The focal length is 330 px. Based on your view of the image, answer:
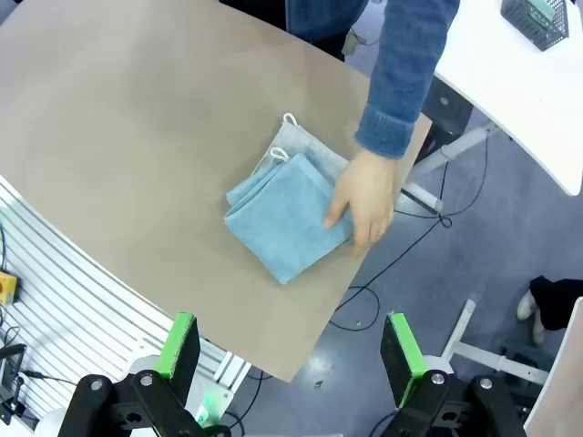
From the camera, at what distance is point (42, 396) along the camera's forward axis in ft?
1.935

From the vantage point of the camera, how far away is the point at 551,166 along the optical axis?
690 millimetres

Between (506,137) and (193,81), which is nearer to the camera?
(193,81)

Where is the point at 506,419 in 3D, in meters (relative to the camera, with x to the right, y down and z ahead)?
(0.057, 0.052, 0.063)

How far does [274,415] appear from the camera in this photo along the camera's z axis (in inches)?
54.88

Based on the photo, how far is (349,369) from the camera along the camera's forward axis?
1.447 meters

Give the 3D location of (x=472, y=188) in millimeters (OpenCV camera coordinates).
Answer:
(978, -206, 1608)

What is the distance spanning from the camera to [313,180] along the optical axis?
531 mm

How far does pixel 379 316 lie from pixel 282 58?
48.84 inches

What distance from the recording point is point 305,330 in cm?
56.1

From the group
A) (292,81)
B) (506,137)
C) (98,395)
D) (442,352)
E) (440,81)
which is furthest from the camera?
(506,137)

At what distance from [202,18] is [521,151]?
1947 millimetres

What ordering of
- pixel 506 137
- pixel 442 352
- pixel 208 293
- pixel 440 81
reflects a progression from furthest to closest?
pixel 506 137, pixel 442 352, pixel 440 81, pixel 208 293

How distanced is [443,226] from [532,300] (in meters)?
0.732

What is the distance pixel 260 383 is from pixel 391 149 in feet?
4.293

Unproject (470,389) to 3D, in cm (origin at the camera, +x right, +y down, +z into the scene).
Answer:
(5.2, 4.8, 7.9)

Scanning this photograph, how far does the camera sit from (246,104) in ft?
1.952

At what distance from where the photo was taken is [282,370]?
547mm

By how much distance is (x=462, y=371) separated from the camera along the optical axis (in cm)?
146.1

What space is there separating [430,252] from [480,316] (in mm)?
483

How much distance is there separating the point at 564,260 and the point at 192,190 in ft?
7.399

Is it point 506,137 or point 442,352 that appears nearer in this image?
point 442,352

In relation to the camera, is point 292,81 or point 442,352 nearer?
point 292,81
